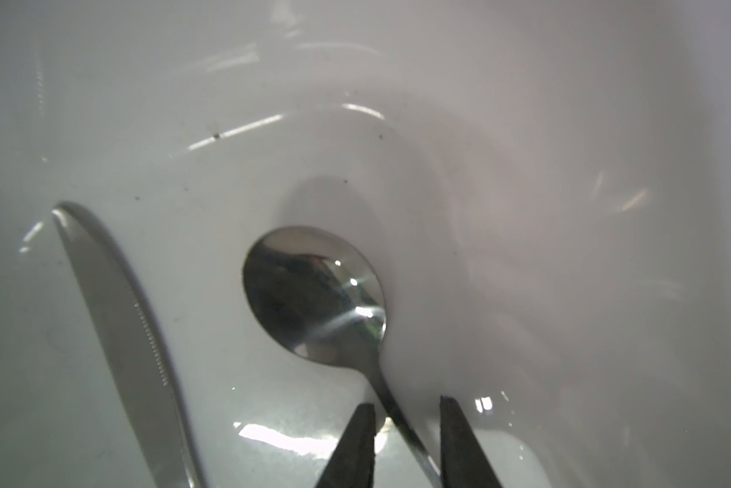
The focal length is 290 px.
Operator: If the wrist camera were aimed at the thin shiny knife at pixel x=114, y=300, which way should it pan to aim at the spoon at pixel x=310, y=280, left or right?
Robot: right
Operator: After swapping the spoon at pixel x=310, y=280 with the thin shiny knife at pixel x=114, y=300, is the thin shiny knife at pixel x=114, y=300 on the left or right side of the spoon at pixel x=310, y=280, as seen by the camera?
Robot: right
